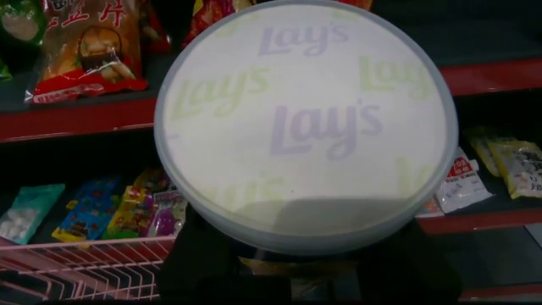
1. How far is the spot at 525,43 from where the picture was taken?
about 0.397 m
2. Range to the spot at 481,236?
about 1.046 m
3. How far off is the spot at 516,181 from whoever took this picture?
about 0.701 m
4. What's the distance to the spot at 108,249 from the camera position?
about 0.465 m
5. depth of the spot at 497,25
about 0.455 m
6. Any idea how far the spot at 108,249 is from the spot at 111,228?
about 0.266 m
